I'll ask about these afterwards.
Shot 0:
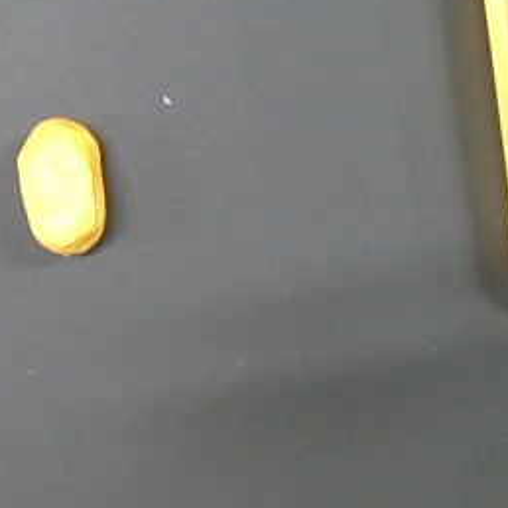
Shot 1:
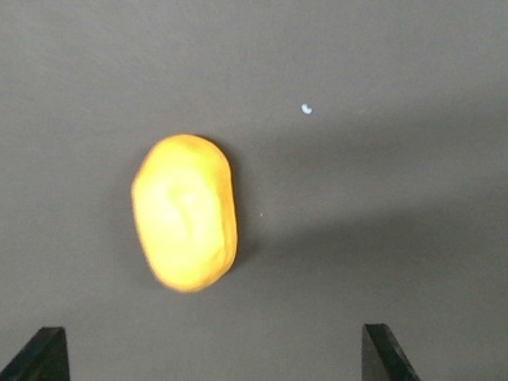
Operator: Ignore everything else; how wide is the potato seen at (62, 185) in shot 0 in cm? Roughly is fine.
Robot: approx. 6 cm
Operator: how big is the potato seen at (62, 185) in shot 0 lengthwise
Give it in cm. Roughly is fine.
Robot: approx. 9 cm
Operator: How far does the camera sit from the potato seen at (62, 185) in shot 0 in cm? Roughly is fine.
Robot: approx. 50 cm
